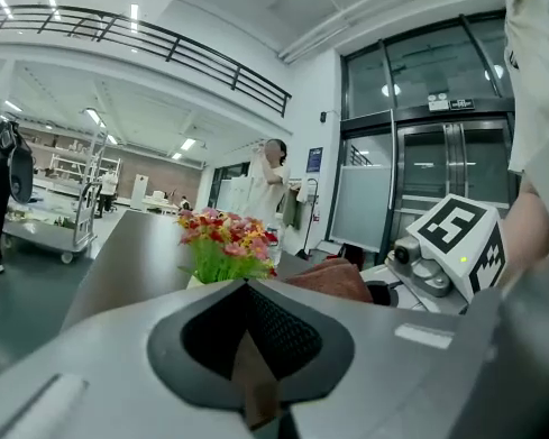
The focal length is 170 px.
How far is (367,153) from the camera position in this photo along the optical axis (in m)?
2.449

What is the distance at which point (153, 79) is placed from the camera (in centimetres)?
149.5

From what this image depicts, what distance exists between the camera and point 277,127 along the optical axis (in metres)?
3.024

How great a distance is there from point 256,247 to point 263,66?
408.5 centimetres

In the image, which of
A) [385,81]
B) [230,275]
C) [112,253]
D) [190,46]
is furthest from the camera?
[385,81]

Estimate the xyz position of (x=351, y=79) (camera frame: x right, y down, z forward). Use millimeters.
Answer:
(1645, -2677, 2601)

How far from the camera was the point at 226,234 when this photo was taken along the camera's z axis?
25.4 centimetres

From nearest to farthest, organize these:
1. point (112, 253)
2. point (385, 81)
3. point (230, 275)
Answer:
point (230, 275) < point (112, 253) < point (385, 81)

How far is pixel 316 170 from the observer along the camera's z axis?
8.916 feet

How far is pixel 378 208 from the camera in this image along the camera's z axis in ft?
7.457

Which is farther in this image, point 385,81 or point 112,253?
point 385,81

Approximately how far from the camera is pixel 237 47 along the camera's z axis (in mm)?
2298

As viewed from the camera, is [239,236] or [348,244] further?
[348,244]

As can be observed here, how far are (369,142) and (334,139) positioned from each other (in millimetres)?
581

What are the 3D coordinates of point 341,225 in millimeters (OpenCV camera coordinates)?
(1070, 101, 2677)

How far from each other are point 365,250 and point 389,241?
39.8cm

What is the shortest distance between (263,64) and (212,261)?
4.155m

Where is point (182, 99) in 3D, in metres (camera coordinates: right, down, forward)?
(-1.308, -1.755, 1.870)

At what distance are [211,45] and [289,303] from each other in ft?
12.571

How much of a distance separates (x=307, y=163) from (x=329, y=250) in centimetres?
149.3

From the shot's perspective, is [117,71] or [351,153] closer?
[117,71]

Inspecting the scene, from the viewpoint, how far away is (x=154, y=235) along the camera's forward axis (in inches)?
22.99

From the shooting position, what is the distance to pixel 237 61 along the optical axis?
2.351m
